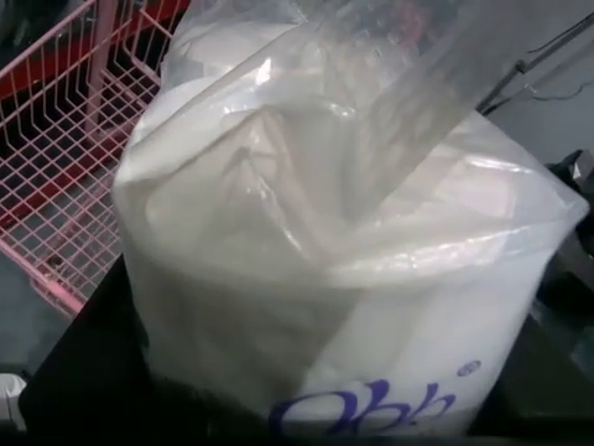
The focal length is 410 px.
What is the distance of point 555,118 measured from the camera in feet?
6.458

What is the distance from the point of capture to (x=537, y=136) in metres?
1.888

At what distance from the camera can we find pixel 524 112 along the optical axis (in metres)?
1.910

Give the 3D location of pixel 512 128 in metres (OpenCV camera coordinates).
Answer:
(0.918, -0.406, 1.843)

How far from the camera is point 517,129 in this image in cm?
185.4

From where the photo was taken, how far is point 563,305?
157.9 cm

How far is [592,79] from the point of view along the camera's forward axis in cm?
214.6

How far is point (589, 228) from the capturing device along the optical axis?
1.456m

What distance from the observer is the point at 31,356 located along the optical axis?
1.011 meters

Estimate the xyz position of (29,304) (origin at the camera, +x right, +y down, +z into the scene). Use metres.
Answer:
(-0.723, 0.220, 1.033)

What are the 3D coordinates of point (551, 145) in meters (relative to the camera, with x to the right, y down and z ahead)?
(1.106, -0.339, 1.899)

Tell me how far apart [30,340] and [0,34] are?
758 mm

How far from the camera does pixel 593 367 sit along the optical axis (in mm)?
1551
